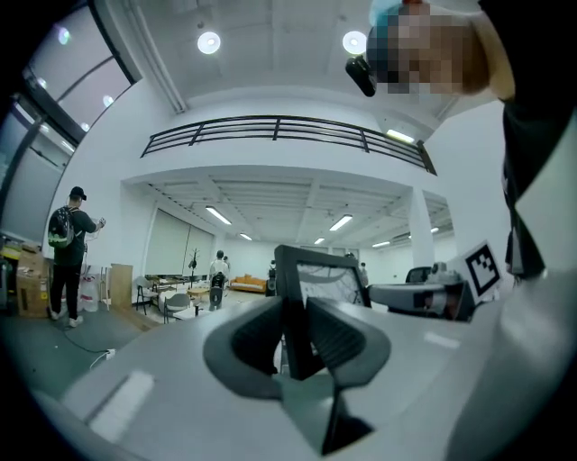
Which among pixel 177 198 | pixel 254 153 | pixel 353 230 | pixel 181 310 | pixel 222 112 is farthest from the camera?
pixel 353 230

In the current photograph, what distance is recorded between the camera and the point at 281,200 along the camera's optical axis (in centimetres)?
305.8

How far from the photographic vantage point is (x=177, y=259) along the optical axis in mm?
3765

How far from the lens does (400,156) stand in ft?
6.70

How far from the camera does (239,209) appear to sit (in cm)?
368.1

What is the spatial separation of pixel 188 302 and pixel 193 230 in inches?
137.03

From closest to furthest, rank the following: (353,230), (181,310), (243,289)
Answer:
1. (181,310)
2. (353,230)
3. (243,289)

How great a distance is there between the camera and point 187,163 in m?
1.59

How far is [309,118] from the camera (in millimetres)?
2040

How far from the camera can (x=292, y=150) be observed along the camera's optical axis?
1.64 meters

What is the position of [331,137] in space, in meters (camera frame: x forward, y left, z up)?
(2.011, -0.676, 1.581)

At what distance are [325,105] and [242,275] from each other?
7.37 m

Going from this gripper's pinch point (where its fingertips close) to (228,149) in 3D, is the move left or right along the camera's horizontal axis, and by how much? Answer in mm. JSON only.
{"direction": "left", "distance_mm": 885}

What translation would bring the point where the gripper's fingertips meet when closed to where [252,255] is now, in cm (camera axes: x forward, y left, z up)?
(661.7, 197.9, -125.2)

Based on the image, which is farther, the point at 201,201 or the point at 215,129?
the point at 201,201

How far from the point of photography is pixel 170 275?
11.241ft

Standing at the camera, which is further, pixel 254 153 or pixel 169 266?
pixel 169 266

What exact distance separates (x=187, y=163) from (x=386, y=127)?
571.2 centimetres

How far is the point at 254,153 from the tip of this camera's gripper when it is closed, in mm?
1906

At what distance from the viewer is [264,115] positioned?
202.9cm

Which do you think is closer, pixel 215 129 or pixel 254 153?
pixel 254 153

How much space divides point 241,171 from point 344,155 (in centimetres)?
142.2

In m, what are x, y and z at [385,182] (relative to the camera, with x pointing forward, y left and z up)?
(1.635, -1.316, 0.668)

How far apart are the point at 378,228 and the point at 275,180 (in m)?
4.28

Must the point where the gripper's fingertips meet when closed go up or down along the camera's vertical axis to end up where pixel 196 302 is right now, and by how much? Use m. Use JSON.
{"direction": "down", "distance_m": 2.211}

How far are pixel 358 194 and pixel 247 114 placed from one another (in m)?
2.87

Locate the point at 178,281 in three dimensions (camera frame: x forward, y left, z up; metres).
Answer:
(3.537, 3.712, -1.695)
